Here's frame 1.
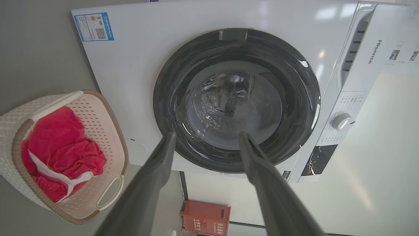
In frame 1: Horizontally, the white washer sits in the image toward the right.
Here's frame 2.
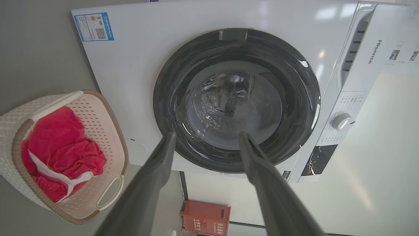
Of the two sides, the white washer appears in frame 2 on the right.
